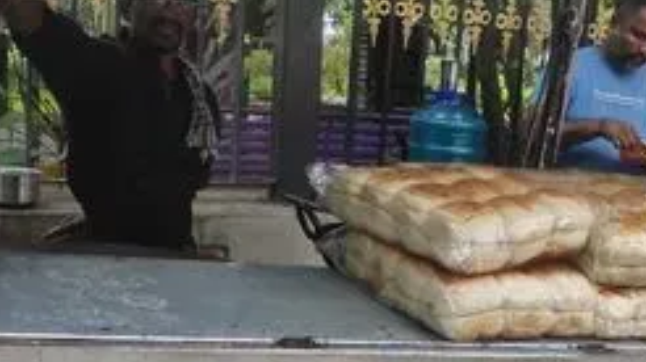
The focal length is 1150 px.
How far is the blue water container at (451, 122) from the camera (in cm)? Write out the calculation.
Opposite edges: (407, 127), (487, 127)
Physical span ≈ 33.4 cm
Span in pixels = 487 - 407 = 80 px
Distance from the camera = focal length × physical span / span in pixels = 1150 × 33.4 / 80 = 480.1 cm
